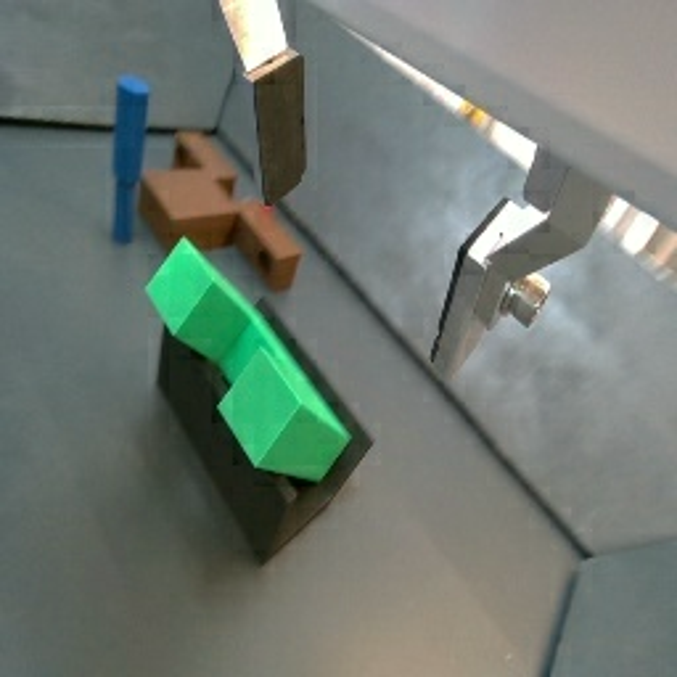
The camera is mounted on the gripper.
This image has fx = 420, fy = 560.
1. What distance is the spot at pixel (91,400) from the camera at? Use cm. Answer in a sentence.
It's about 25 cm away.
2. Is the spot at pixel (392,154) less than 26 cm out from the lens? Answer yes or no.
no
3. Tell me if the spot at pixel (657,305) is farther away than the spot at pixel (392,125). Answer yes or no.
no
4. For the log: distance between the spot at pixel (91,400) and the spot at pixel (236,448)? Use cm. Tell me briefly.
Around 10 cm, point to point.
5. How far is the spot at pixel (236,448) from me, looking through this camera? Use cm. Tell me briefly.
Close to 23 cm.
6. Depth of the spot at pixel (400,387) from the viewer? Use cm. Answer in a sentence.
That's 38 cm.
7. Depth estimate for the spot at pixel (493,646), please. Use cm. Answer in a sentence.
Its depth is about 26 cm.
